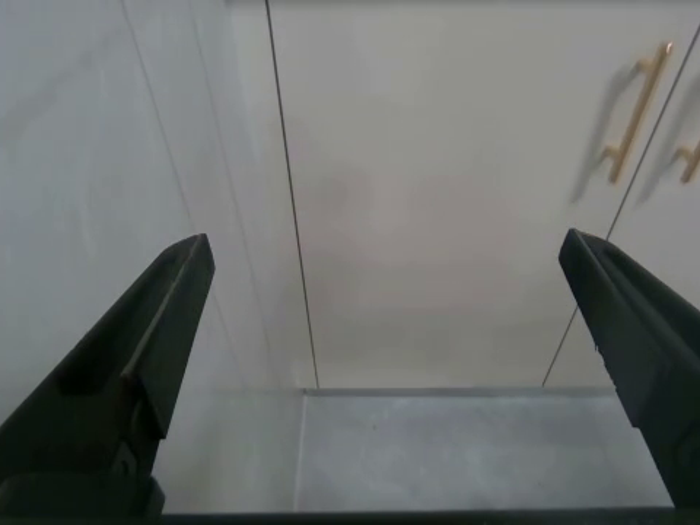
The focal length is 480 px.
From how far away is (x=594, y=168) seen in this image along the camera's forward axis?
520 mm

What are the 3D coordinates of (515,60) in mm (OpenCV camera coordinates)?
(153, -187, 437)

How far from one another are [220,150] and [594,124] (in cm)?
37.3

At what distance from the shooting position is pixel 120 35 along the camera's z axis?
8.98 inches

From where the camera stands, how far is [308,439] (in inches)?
34.32

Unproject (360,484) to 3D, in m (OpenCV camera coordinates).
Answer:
(0.019, 0.388, 0.819)

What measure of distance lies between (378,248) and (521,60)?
0.263m

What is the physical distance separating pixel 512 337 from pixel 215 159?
54.7 cm

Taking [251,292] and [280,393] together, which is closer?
[251,292]

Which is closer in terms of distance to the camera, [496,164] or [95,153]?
[95,153]

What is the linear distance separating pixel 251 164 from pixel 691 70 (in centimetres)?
43.3

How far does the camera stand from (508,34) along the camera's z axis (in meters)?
0.420

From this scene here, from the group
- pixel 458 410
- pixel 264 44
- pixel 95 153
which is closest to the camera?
pixel 95 153

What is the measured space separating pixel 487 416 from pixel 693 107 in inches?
24.73

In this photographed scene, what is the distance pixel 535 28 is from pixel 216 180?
1.009ft

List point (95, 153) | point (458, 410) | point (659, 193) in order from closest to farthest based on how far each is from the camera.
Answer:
1. point (95, 153)
2. point (659, 193)
3. point (458, 410)

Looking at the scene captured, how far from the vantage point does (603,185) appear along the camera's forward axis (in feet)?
1.762

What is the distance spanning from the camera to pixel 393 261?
613 mm

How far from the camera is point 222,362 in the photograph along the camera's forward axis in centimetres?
40.0

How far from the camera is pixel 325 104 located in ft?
1.520

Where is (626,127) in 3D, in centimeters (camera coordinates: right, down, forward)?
(28.7, -14.0, 48.7)

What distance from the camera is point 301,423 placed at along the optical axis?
2.894ft
